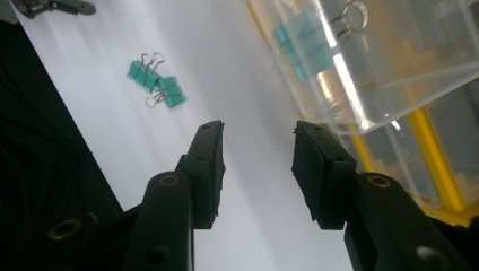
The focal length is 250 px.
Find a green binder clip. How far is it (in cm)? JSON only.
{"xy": [145, 76], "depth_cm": 35.8}
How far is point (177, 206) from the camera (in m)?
0.062
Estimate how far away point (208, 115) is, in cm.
38.8
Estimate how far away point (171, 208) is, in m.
0.062
